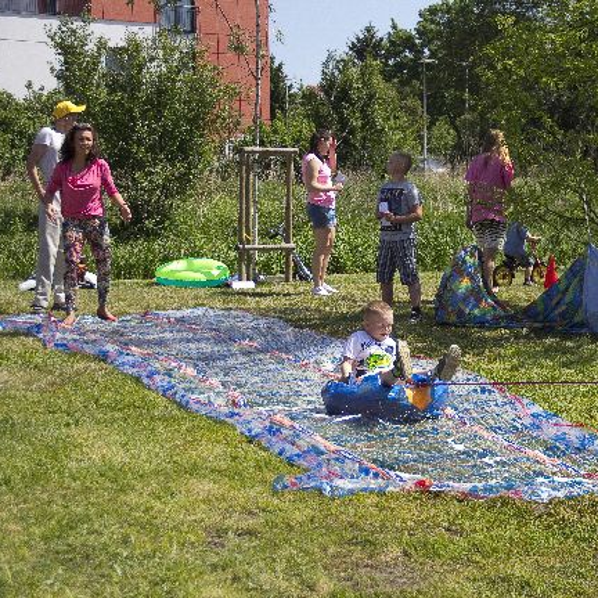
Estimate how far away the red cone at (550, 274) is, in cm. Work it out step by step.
Edge pixels: (553, 254), (548, 288)
Actual span: about 40.2 cm
Span in the image = sqrt((553 - 548)^2 + (288 - 254)^2) = 34 px
Focal length: about 1190 px
Distance from the camera = focal length * actual span / span in the image = 1190 * 40.2 / 34 = 1407.0 cm
